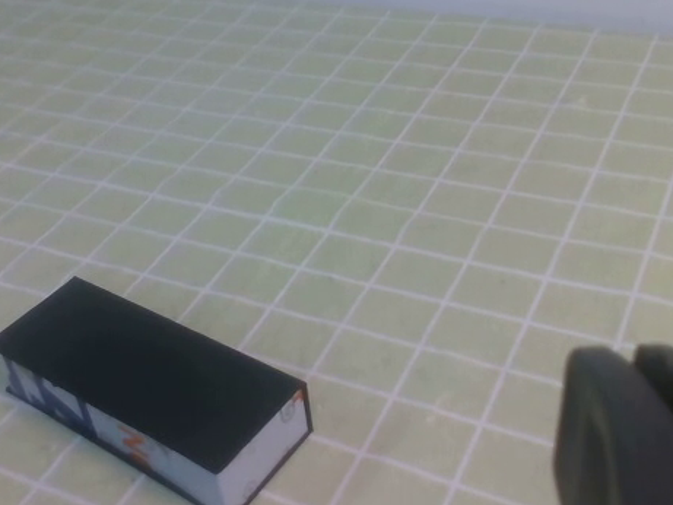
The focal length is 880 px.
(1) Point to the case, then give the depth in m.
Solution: (151,390), 0.418 meters
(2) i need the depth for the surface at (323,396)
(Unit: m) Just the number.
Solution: 0.466
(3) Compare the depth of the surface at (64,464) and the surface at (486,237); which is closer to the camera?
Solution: surface at (64,464)
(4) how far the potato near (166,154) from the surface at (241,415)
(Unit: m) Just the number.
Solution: no potato in this image
